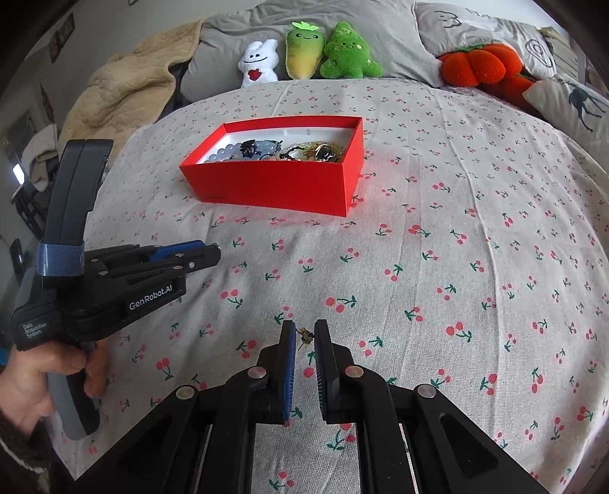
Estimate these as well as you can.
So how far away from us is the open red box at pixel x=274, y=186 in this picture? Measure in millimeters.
about 197 mm
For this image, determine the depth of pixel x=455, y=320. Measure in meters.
about 0.125 m
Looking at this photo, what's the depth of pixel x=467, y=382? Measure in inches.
about 4.0 in
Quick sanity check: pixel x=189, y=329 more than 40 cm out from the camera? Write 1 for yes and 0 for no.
0
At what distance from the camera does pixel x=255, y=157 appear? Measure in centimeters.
about 20.6 cm
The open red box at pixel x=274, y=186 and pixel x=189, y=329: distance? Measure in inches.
about 5.4 in
